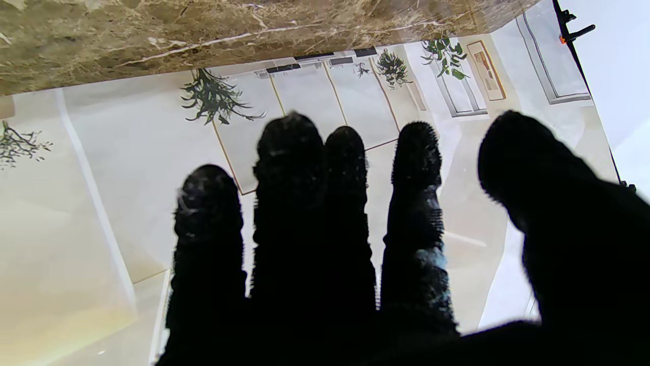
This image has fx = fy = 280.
Input: Taking depth into account, what's the distance between pixel (140, 250) and pixel (428, 44)? (in inches) Round it.
Output: 29
Input: Taking depth into account, what's the distance between pixel (195, 150) and pixel (19, 297)? (in inches) Round it.
Output: 10
Input: Taking depth into account, what's the distance between pixel (102, 188) and pixel (141, 222)? (in inches) Round it.
Output: 3
Input: What's the z-distance of pixel (428, 44) from the camera? (in inches) Round it.
Output: 28
Input: In terms of depth, which comes first from the camera: pixel (262, 69) or pixel (195, 150)?
Output: pixel (195, 150)
Input: How far into the scene is pixel (141, 222), counting from the camera? (in inches) Round it.
Output: 15
Input: Checking: how far is pixel (19, 297) from my camera right now? (in inches) Round it.
Output: 12
Input: So how far away from us is pixel (140, 250) in this picture? (in inches) Round it.
Output: 15
